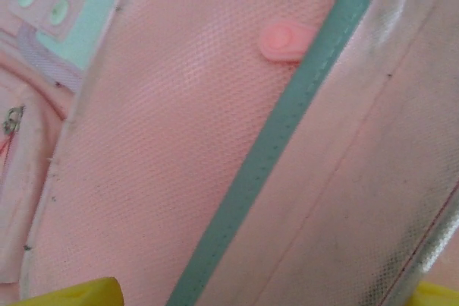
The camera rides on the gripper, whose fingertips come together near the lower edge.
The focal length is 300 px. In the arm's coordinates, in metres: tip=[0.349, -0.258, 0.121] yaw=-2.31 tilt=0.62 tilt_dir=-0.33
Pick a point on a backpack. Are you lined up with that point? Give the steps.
Backpack: at (174, 152)
Spot straight below the gripper: (256, 284)
Gap right in the picture ≈ -0.035 m
Gap up in the picture ≈ 0.048 m
Picture right, in the arm's axes = (cos(yaw), sin(yaw)) = (cos(-2.31), sin(-2.31)) = (-0.674, -0.739)
Picture up, in the arm's axes = (-sin(yaw), cos(yaw)) = (0.739, -0.674)
Move = gap right × picture right + gap up × picture up = -0.035 × (-0.674, -0.739) + 0.048 × (0.739, -0.674) = (0.059, -0.006) m
Target = tip + move = (0.349, -0.258) + (0.059, -0.006) = (0.408, -0.264) m
Distance to move = √(0.059² + (-0.006)²) = 0.059 m
Lined up (within 0.02 m)? 0.059 ≥ 0.02, so no
